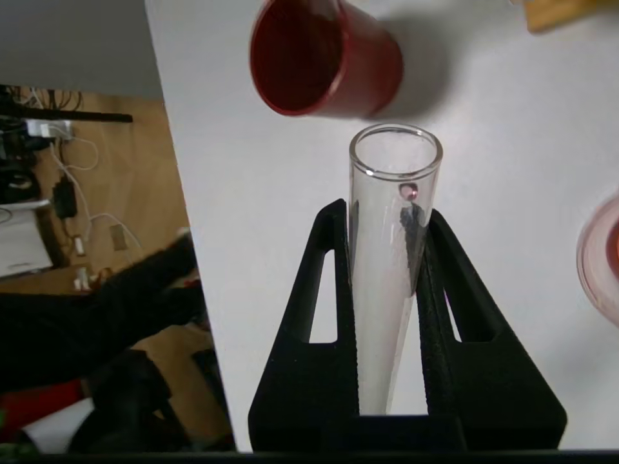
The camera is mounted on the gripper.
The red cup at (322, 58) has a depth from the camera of 31.9 cm.
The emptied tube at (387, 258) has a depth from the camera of 10.7 cm.
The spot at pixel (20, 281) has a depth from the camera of 219.4 cm.
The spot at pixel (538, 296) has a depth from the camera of 28.3 cm.
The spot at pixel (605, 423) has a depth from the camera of 26.7 cm.
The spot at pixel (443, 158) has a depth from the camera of 31.0 cm.
